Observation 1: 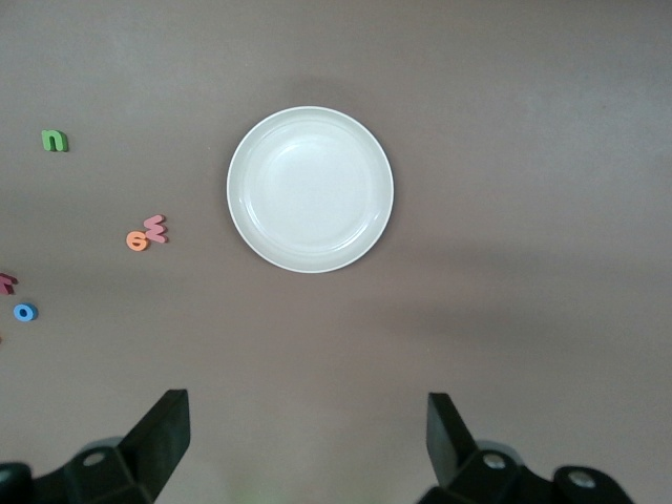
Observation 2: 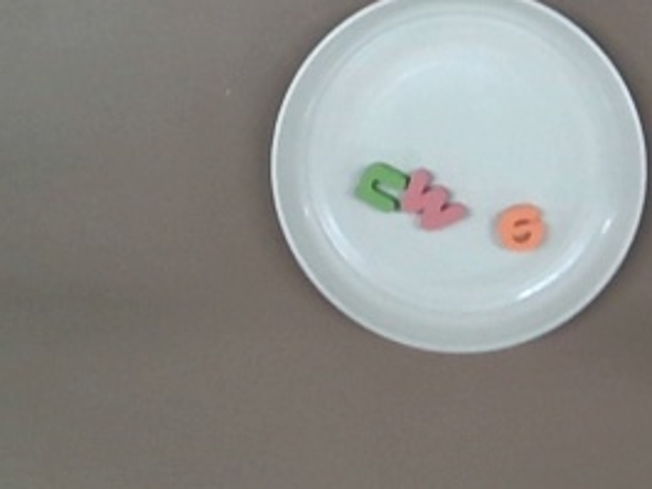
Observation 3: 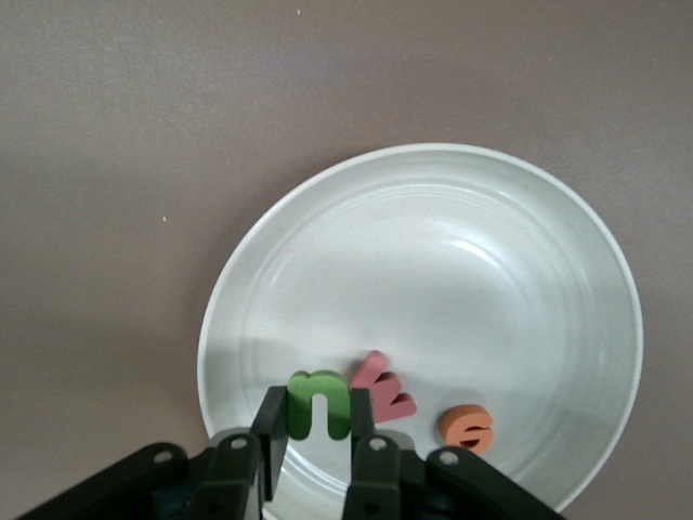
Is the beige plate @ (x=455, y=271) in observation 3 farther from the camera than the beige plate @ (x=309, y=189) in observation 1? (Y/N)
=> N
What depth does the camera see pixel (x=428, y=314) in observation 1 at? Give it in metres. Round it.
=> 0.55 m
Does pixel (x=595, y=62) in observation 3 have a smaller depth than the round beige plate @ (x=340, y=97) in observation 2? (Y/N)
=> Y
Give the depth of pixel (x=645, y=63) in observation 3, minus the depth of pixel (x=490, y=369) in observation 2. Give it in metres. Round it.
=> -0.35 m
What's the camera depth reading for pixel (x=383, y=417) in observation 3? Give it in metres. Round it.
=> 0.20 m
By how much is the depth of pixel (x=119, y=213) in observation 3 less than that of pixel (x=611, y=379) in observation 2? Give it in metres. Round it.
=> 0.35 m
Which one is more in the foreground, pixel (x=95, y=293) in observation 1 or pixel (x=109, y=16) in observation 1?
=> pixel (x=109, y=16) in observation 1
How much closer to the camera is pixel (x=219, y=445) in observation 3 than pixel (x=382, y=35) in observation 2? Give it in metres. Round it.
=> 0.39 m
